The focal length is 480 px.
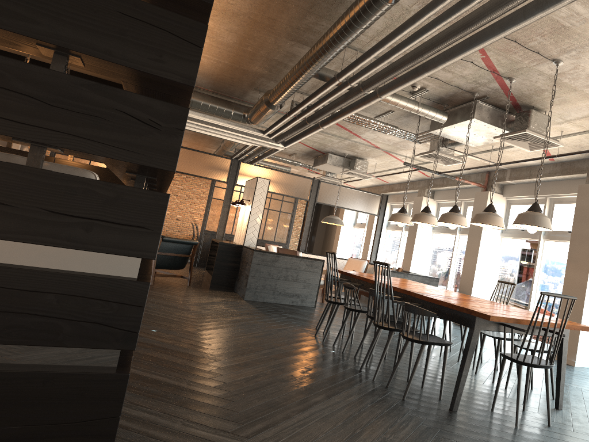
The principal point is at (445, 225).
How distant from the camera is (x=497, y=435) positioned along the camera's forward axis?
3327mm

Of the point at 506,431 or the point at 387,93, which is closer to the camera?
the point at 506,431

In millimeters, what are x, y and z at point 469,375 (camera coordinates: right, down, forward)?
(246, 1578, 5046)

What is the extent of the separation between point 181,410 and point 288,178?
32.3 feet

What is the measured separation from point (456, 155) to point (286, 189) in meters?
5.40

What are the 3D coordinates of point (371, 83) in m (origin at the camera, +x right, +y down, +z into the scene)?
(-0.74, -1.39, 4.66)

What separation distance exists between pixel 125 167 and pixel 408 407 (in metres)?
2.46

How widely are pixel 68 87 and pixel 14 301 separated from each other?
845mm

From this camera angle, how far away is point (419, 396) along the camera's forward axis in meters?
3.96

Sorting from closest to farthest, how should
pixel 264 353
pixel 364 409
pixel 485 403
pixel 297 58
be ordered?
pixel 364 409 → pixel 485 403 → pixel 264 353 → pixel 297 58

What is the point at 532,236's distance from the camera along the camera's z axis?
28.9 ft

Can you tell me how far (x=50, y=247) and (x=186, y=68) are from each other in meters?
0.91

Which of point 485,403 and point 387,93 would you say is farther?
point 387,93

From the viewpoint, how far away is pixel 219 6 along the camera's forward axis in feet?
14.6

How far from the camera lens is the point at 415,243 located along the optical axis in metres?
11.7

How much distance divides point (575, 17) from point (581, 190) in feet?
13.2

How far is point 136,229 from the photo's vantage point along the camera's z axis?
2.01m

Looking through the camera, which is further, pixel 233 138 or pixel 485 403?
pixel 233 138

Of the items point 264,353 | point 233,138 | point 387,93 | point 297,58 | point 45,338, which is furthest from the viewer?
point 233,138

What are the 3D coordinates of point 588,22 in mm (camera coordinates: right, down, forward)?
(1079, -1549, 3642)

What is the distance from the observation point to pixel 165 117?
206 cm

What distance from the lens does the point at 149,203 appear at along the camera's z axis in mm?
2035

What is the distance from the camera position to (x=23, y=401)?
1835 mm
